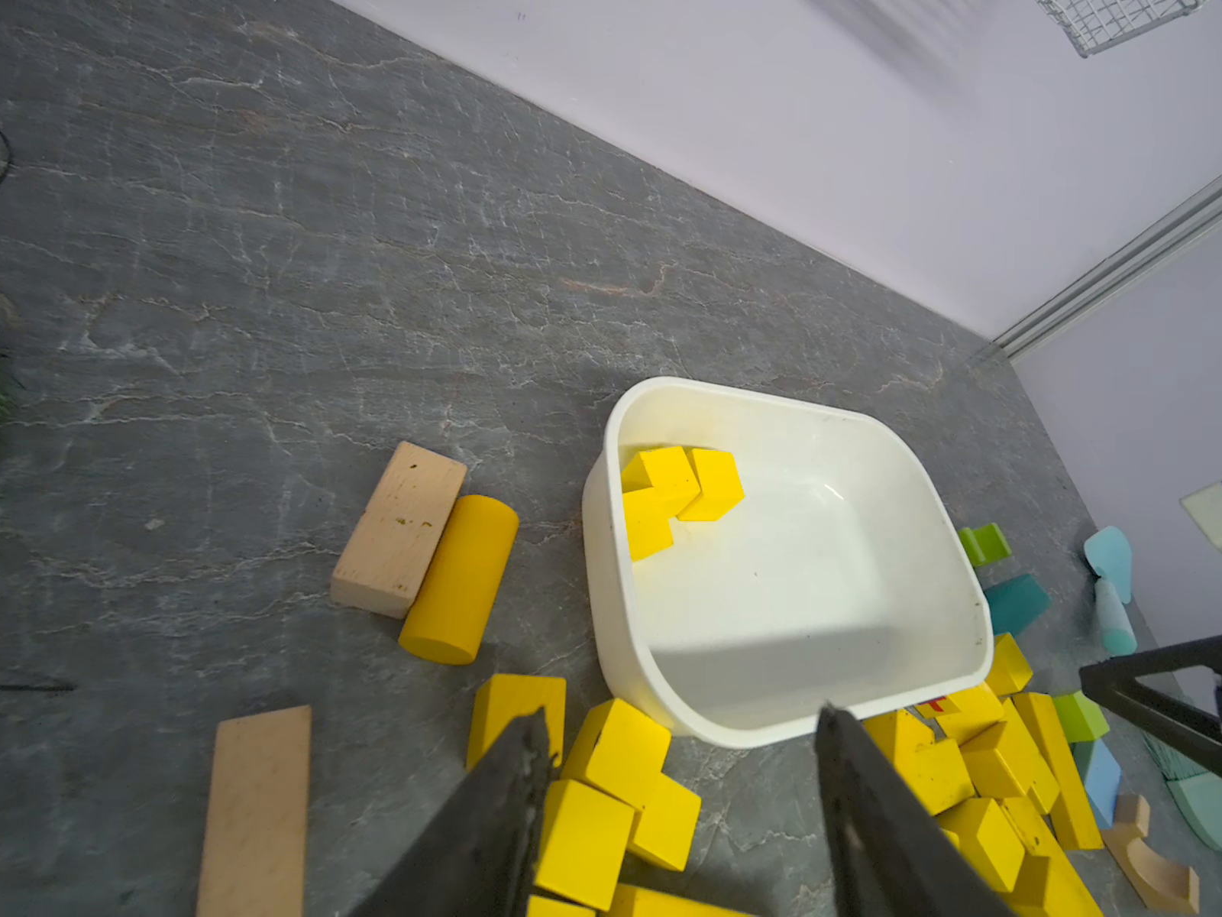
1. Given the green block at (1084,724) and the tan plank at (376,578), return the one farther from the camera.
I'd go with the green block.
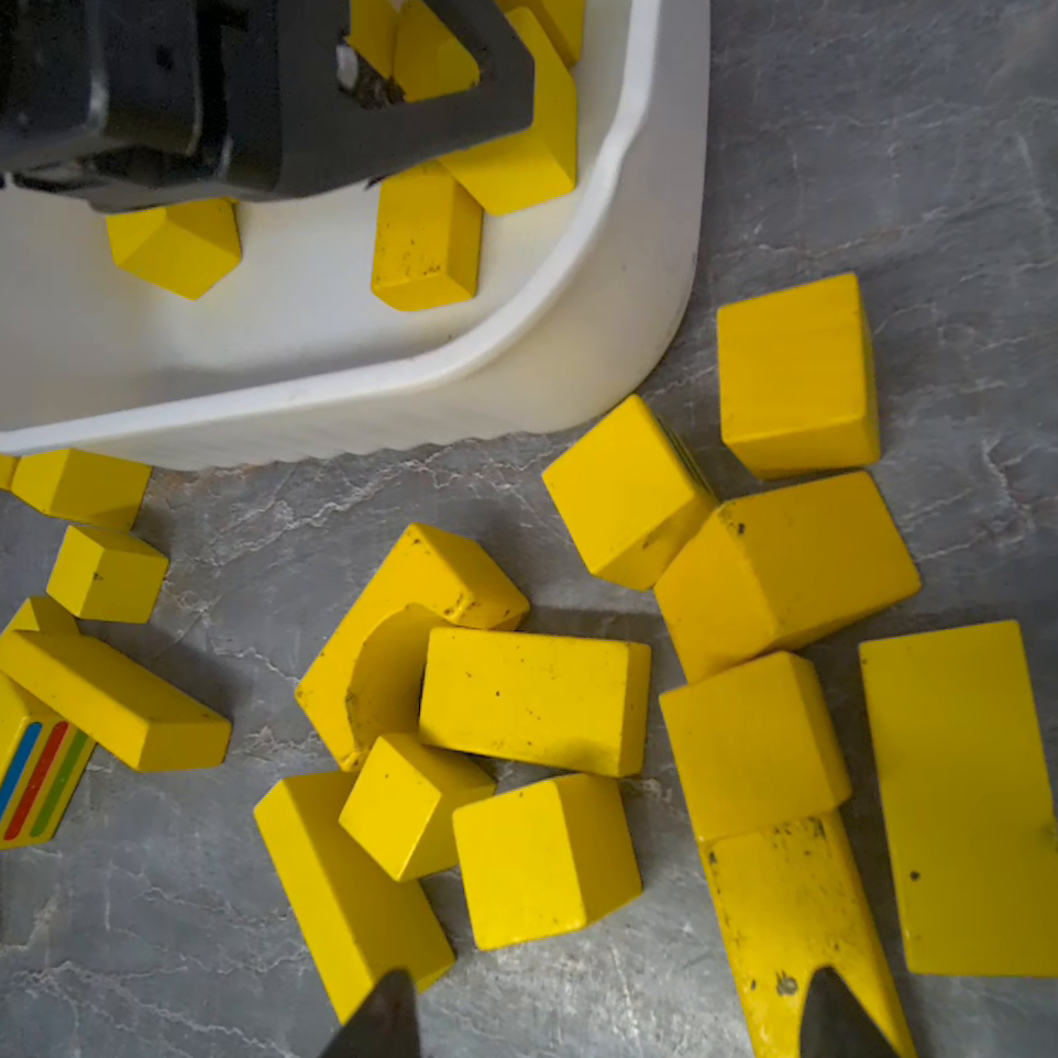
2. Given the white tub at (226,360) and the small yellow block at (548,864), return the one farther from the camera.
I'd go with the white tub.
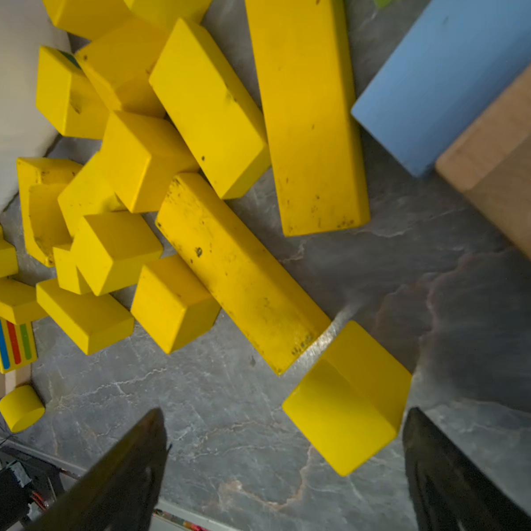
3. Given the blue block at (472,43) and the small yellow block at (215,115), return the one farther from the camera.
I'd go with the small yellow block.
